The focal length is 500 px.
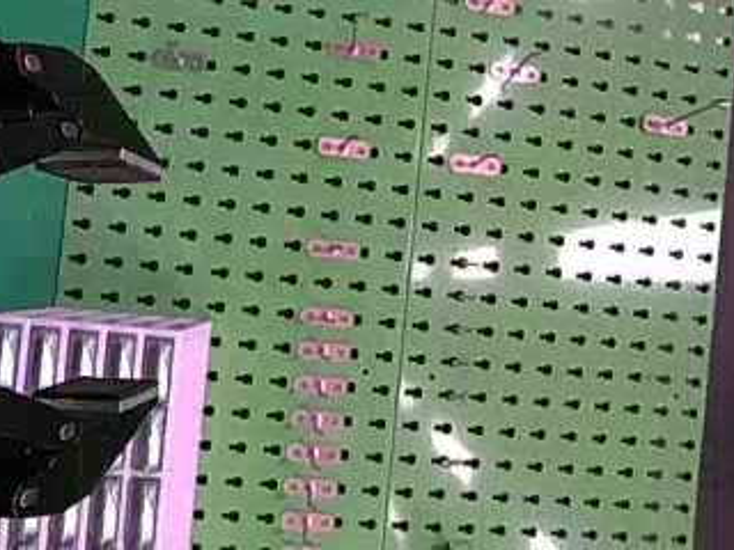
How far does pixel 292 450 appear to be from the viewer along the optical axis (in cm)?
71.5

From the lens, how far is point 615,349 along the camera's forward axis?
76.4 cm

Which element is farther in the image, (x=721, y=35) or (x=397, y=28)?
(x=721, y=35)

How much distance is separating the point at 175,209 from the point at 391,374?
393 mm

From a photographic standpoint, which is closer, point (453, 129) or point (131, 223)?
point (131, 223)

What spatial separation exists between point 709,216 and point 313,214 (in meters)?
0.627

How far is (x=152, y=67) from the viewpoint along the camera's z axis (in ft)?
2.318

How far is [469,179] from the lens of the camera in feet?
2.450

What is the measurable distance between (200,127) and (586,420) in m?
0.726

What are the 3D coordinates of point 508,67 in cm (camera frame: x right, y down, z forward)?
(21.6, -31.8, 75.7)

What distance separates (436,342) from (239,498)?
0.365m

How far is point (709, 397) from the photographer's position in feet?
2.786

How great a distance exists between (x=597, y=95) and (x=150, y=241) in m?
0.710

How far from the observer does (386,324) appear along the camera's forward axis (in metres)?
0.747

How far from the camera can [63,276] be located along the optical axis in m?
0.689

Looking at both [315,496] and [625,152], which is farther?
[625,152]

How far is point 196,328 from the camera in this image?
0.620 m

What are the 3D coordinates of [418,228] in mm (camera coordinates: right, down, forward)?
(77, -70, 738)

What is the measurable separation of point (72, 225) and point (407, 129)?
1.639 ft

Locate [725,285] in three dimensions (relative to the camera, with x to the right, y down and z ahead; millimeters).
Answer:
(620, 18, 849)

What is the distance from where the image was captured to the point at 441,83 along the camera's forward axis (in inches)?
29.36
